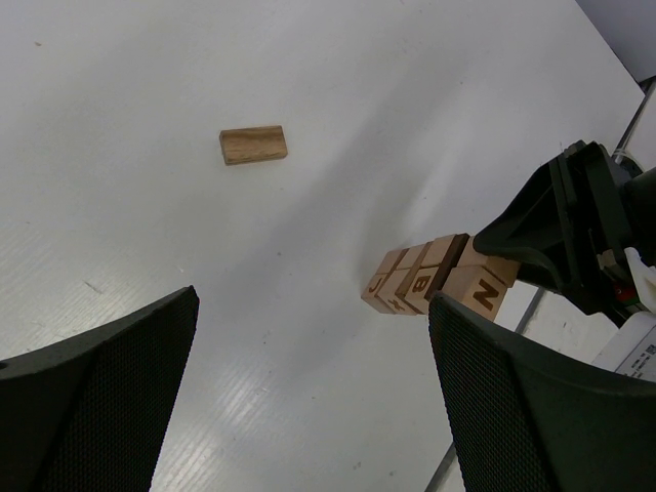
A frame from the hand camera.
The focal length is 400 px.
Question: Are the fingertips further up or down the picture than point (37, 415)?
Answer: Up.

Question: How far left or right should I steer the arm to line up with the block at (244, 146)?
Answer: Left 74 millimeters.

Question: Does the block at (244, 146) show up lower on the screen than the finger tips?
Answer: No.

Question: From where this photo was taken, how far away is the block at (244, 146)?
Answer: 374 millimeters.

